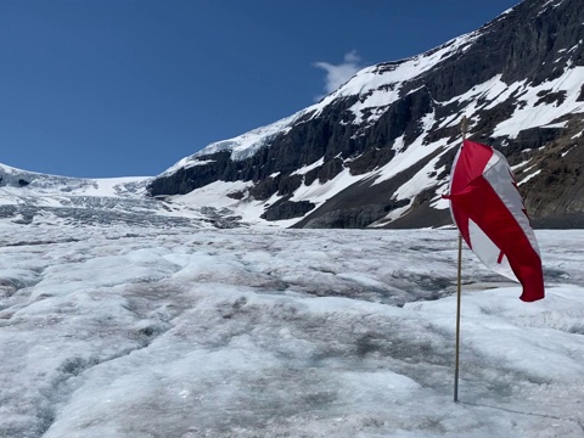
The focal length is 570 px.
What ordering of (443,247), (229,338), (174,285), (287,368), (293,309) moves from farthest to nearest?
(443,247)
(174,285)
(293,309)
(229,338)
(287,368)

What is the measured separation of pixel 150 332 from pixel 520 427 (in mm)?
6697

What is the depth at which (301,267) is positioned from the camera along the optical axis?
18.5m

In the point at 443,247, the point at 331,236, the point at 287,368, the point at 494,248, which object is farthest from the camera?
the point at 331,236

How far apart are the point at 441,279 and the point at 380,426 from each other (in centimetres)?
1127

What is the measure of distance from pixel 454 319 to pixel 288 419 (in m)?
5.44

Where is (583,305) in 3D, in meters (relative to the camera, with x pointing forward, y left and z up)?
(12.04, -6.09, -1.82)

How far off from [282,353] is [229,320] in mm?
2268

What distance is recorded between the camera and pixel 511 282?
1634cm

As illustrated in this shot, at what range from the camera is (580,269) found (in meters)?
19.0

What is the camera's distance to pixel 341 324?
440 inches

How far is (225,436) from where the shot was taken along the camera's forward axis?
20.9 feet

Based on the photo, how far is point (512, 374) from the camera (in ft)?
27.5

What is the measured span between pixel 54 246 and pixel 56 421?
20473 millimetres

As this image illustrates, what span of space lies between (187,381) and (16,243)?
27.2m

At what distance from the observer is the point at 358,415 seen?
679 centimetres

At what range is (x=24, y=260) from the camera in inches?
785

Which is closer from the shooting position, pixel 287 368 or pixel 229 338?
pixel 287 368

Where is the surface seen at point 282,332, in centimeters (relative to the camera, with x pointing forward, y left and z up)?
(1055, 17, -211)

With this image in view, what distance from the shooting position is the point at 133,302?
1285 cm

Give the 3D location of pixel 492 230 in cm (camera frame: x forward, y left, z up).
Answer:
(660, -230, -13)

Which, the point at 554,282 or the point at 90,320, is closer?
the point at 90,320

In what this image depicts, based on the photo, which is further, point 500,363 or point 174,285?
point 174,285
